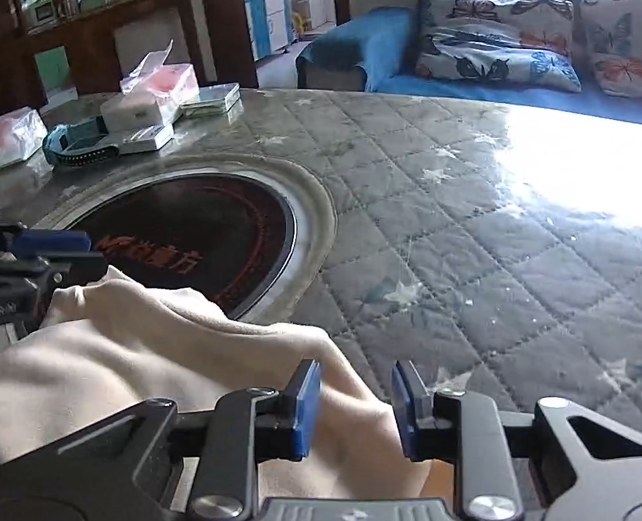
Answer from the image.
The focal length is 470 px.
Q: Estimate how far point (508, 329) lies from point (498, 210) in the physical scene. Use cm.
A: 11.8 cm
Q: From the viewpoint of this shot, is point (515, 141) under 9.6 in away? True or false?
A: False
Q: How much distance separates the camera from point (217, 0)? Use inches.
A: 89.4 in
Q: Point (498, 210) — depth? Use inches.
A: 12.7 in
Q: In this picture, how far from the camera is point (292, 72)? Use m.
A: 3.008 m
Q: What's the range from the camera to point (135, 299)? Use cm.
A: 22.8 cm
